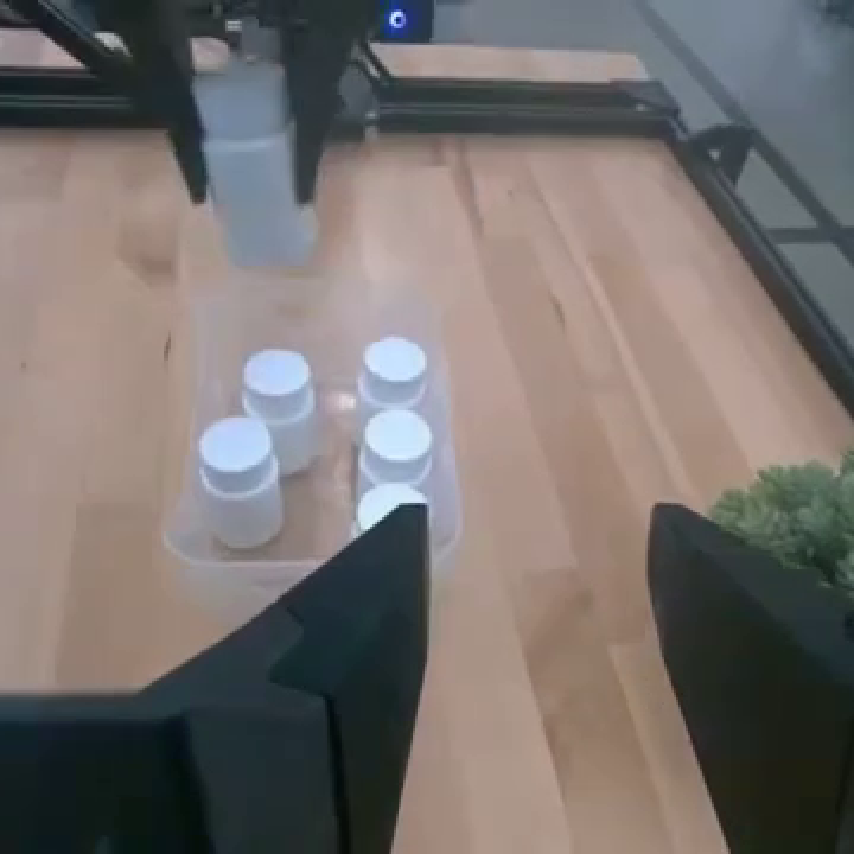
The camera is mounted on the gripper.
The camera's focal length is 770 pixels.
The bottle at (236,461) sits 38.1 centimetres from the camera.
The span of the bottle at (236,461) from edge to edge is 3.8 centimetres.
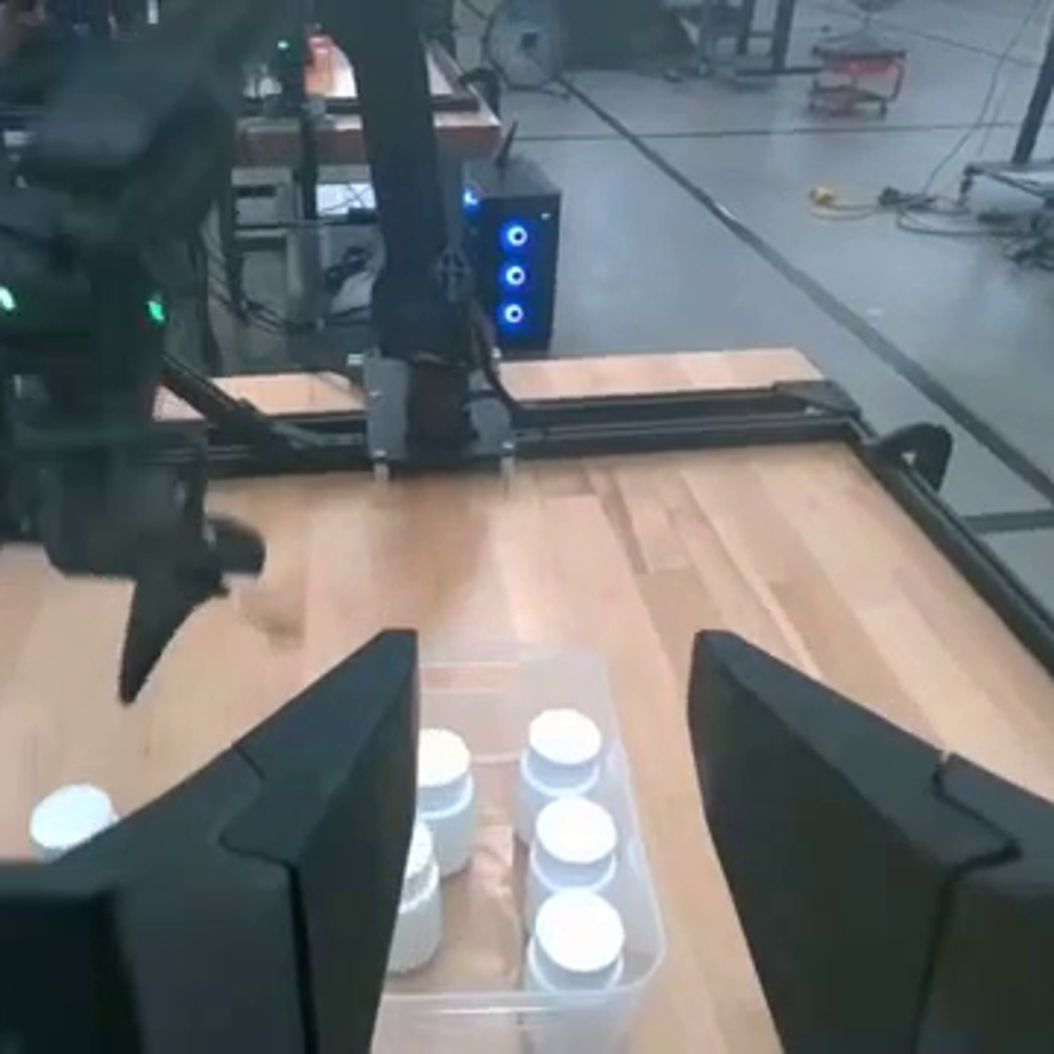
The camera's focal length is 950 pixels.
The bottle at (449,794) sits 45.2 centimetres from the camera.
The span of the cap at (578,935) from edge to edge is 3.6 centimetres.
